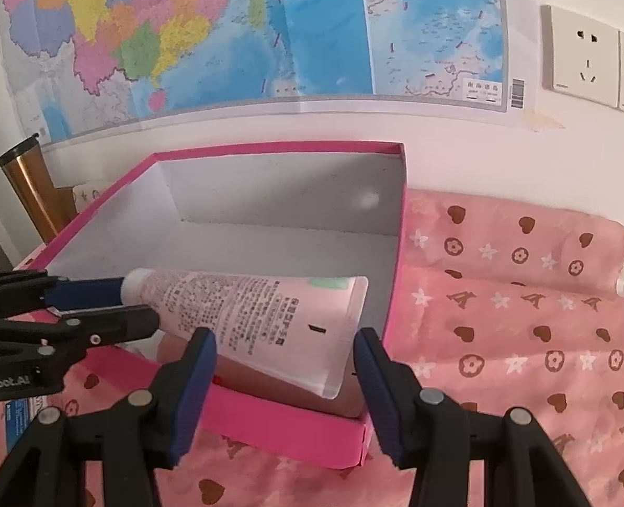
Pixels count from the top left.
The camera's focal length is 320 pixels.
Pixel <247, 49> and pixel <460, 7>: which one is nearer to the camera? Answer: Pixel <460, 7>.
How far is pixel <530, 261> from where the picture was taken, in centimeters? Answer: 28.9 cm.
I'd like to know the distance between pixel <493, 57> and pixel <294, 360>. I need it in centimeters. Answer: 29.2 cm.
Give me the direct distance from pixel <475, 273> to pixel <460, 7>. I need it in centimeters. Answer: 25.8 cm.
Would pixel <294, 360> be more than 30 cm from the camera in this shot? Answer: No.
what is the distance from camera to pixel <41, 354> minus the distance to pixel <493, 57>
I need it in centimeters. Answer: -13.2 cm.
